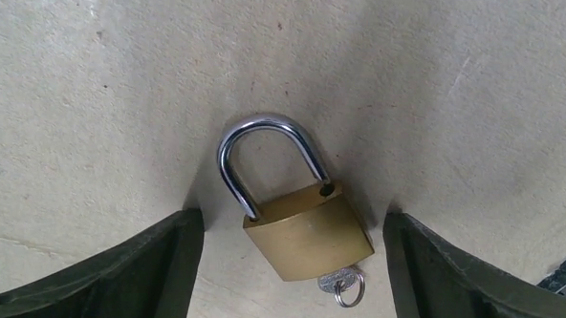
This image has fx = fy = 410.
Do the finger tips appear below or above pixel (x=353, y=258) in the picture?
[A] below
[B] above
B
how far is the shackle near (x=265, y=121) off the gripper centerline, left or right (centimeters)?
Left by 0.7 cm.
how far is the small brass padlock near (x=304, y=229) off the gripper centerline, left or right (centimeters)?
Right by 0.4 cm.
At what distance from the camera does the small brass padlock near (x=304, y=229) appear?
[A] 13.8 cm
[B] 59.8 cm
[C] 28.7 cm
A
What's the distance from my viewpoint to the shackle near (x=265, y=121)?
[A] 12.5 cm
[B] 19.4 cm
A
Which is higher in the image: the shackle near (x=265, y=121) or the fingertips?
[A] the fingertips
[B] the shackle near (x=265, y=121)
B
